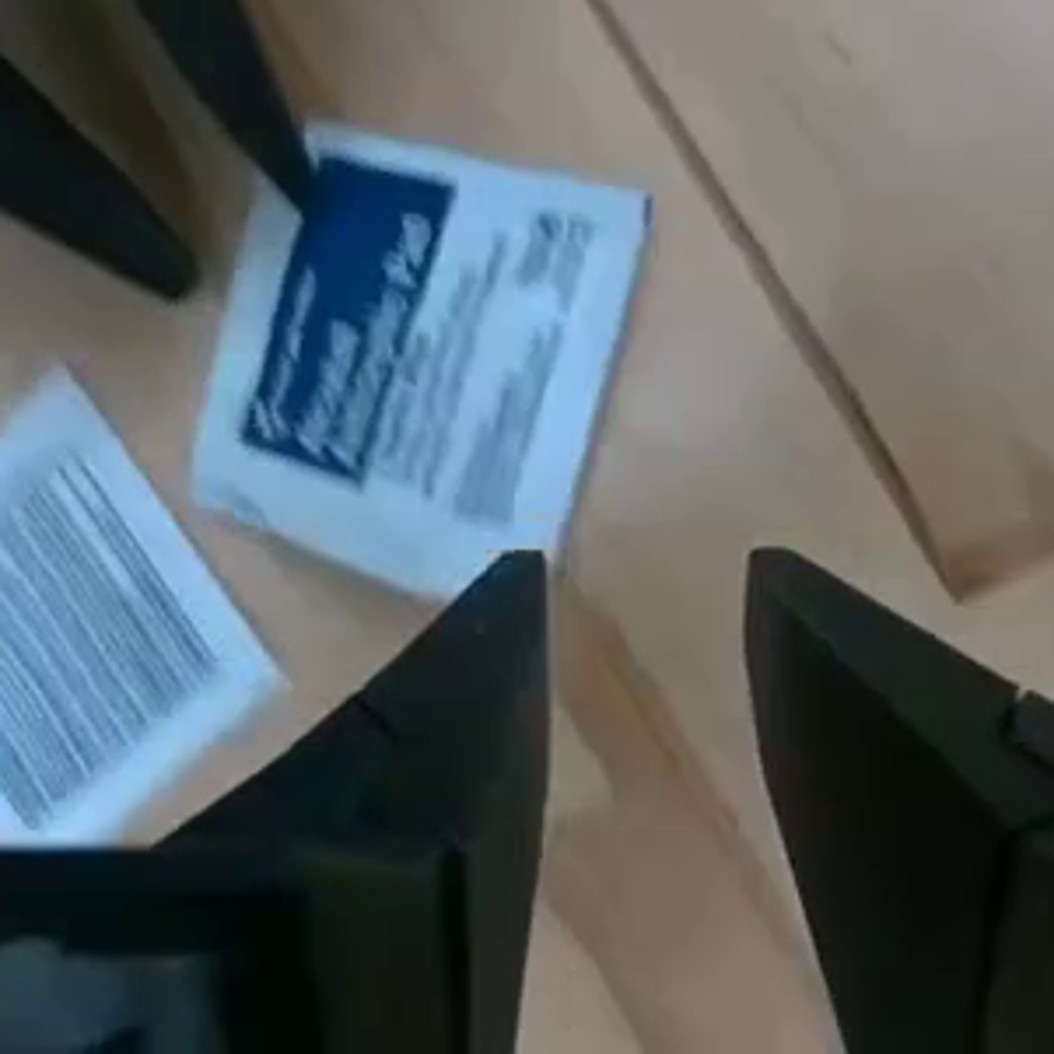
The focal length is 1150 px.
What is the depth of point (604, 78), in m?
0.130
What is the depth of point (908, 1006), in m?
0.076
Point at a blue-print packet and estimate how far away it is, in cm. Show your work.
Location: (425, 351)
Edges: (365, 571), (465, 159)
Apparent size = √((465 - 365)² + (571 - 159)²) = 424 px
Real size ≈ 5.0 cm
Distance = focal length × real size / apparent size = 1150 × 5.0 / 424 = 13.6 cm
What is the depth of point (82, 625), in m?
0.148
